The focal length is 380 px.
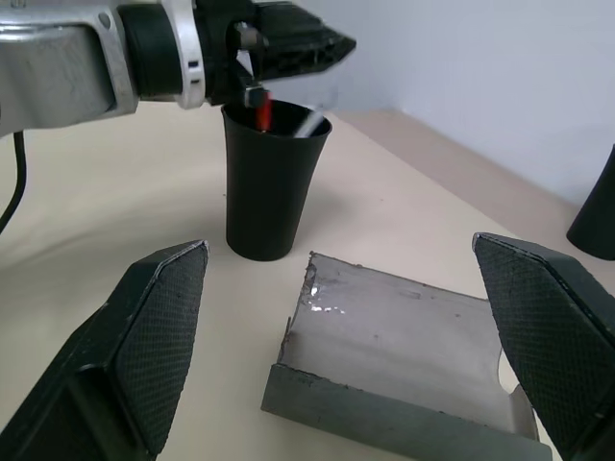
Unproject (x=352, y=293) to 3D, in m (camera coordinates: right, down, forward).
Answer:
(0.036, 0.046, 0.278)

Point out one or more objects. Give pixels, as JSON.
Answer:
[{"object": "markers", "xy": [264, 112]}]

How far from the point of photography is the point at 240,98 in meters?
0.213

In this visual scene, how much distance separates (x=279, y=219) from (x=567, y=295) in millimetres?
238

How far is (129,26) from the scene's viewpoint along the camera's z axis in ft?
0.619

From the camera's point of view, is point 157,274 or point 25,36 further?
point 25,36

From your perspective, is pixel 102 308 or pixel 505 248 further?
pixel 505 248

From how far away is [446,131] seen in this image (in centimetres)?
71.5

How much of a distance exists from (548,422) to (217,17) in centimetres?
22.0

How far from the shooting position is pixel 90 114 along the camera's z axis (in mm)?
193

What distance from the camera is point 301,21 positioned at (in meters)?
0.235

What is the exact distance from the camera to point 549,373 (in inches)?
2.80

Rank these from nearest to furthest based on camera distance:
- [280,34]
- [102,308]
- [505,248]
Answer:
[102,308] < [505,248] < [280,34]

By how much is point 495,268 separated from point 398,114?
0.758 meters

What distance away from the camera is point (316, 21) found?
24.1 centimetres

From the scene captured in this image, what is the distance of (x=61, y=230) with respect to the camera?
11.86 inches

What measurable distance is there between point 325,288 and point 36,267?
0.206m

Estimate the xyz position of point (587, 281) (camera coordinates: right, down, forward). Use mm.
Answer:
(52, 10, 69)
